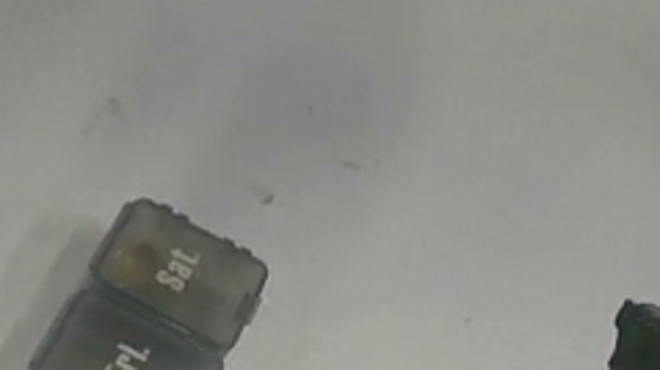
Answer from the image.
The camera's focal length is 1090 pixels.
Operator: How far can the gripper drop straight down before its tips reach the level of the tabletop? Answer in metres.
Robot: 0.123 m
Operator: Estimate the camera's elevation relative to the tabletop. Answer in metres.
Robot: 0.253 m
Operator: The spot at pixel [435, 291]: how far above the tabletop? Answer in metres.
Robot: 0.000 m
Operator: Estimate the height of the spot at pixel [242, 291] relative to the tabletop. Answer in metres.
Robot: 0.024 m
